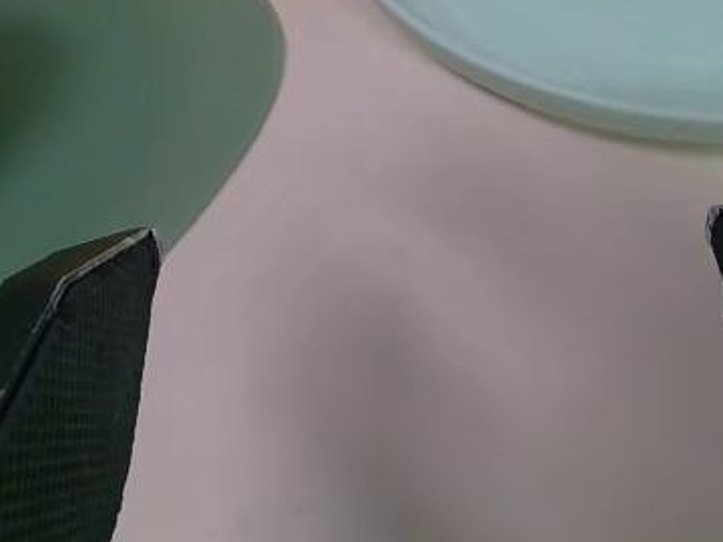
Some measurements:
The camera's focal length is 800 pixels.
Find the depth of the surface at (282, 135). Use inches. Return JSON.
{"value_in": 7.4}
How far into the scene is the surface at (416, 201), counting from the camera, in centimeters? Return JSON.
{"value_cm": 17.4}
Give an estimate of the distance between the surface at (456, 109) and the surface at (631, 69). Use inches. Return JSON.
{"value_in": 1.7}
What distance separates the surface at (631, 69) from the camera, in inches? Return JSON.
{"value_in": 7.3}
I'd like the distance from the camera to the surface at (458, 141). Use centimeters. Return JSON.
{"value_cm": 18.2}
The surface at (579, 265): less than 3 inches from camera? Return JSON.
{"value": false}
